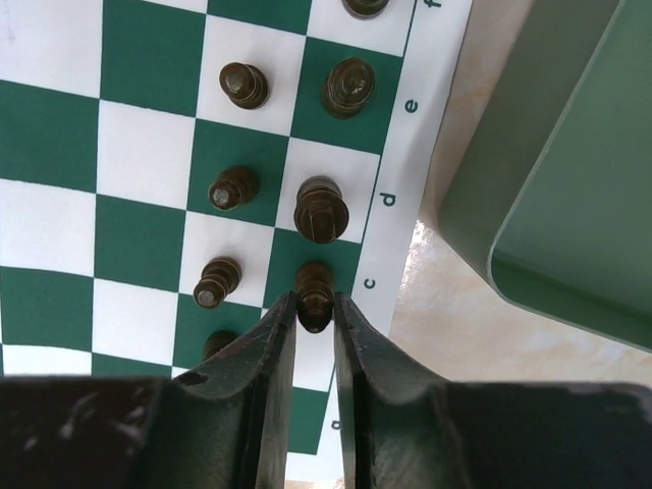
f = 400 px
Q: To bring the board at column 120, row 127 to the green tray at column 546, row 211, should the robot move it toward the left or the right side of the image?
A: Right
Q: Down or up in the picture: which way must the green tray at column 546, row 211 go to end up at the board at column 120, row 127?
A: Up
